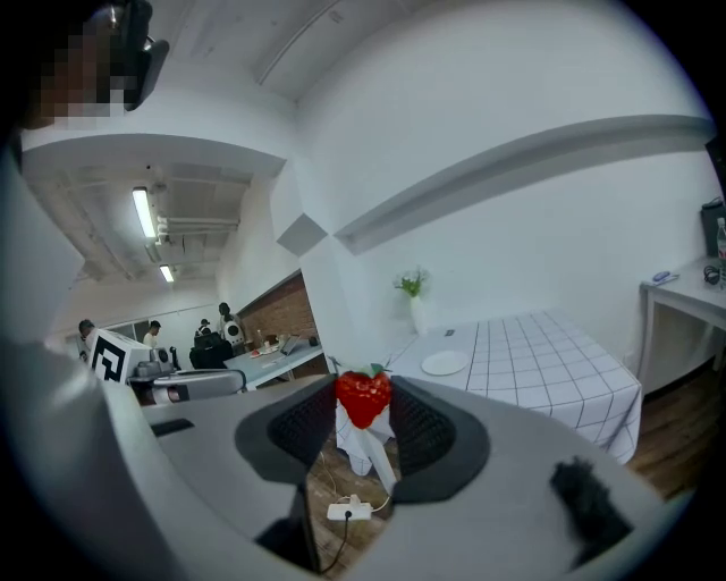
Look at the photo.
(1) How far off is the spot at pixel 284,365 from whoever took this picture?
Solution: About 43 inches.
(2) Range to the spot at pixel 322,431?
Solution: About 3 inches.
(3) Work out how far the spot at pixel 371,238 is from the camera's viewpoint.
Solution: About 42 inches.
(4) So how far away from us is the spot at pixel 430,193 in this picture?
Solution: About 31 inches.
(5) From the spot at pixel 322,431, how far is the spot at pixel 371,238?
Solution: About 42 inches.
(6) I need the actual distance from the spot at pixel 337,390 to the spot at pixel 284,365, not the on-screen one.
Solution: About 49 inches.
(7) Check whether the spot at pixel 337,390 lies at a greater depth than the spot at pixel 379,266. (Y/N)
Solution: N.
